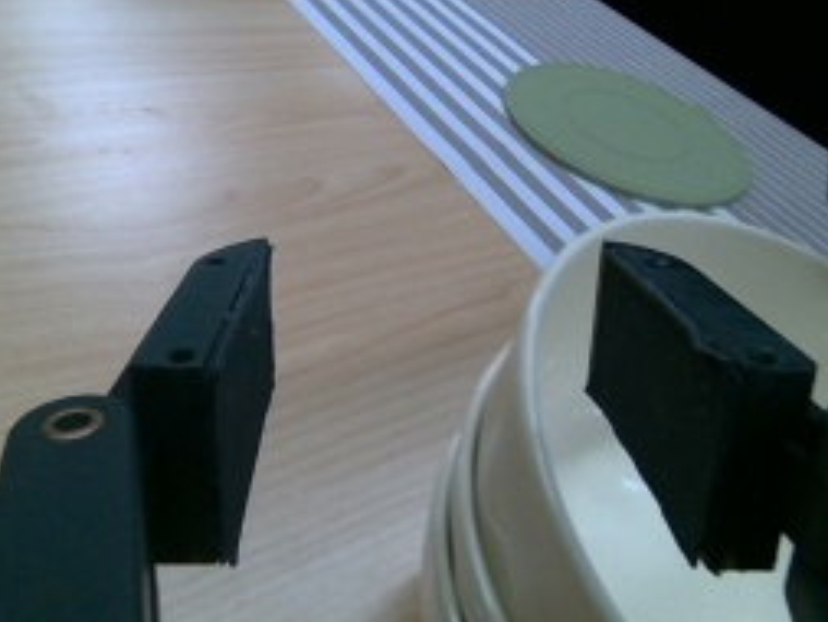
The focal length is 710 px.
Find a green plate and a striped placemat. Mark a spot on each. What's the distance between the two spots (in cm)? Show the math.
Green plate: at (630, 135), depth ≈ 44.3 cm
Striped placemat: at (436, 47), depth ≈ 49.1 cm
Offset across the image ≈ 13.5 cm
Depth offset = 49.1 − 44.3 = 4.8 cm
Total distance = √(offset across the image² + depth offset²) = √(13.5² + 4.8²) = 14.3 cm
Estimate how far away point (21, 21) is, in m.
0.40
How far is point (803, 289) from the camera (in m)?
0.17
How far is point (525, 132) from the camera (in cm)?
42.0
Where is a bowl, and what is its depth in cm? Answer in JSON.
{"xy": [577, 607], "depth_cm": 8.6}
